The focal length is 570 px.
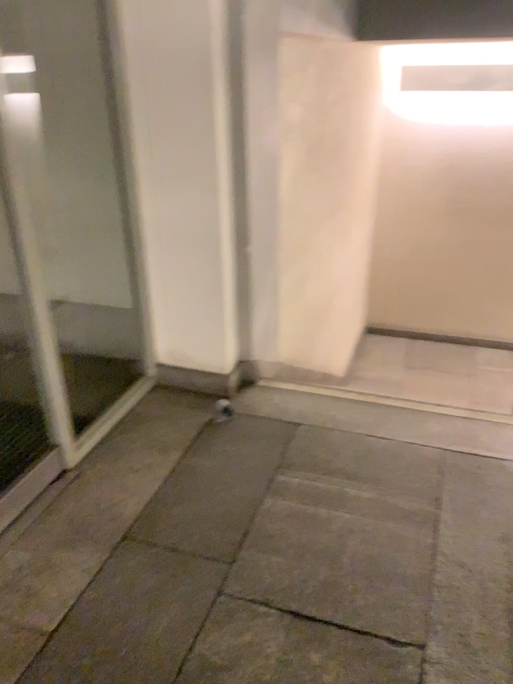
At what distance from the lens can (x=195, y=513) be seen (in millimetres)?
1879

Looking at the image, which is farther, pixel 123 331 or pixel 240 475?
pixel 123 331

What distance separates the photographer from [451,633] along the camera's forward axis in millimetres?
1463

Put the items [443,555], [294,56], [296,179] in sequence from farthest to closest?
[296,179] → [294,56] → [443,555]

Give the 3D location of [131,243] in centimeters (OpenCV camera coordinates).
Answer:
(-55, -41, 255)

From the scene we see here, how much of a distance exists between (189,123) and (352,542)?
1.58m

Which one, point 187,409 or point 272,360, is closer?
point 187,409

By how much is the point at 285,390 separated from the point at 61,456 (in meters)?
0.99

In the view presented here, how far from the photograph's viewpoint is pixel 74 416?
2.38 meters

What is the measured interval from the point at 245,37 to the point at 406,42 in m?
2.12

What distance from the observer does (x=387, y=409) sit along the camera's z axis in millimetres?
2402

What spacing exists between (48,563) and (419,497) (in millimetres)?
1196

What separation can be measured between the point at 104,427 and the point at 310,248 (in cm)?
132

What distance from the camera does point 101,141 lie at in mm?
2418

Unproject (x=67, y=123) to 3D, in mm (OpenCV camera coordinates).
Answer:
(-787, -883, 2387)

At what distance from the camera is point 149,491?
1.97m

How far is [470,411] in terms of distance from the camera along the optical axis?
2365 mm

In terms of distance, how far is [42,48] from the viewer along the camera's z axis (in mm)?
2361

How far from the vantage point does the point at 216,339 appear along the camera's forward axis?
8.25ft

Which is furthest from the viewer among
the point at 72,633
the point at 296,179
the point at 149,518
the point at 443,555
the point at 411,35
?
the point at 411,35

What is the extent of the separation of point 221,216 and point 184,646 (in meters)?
1.52

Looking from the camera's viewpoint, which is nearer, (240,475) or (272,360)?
(240,475)

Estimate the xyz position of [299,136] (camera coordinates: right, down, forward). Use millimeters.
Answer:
(197, -891, 2572)
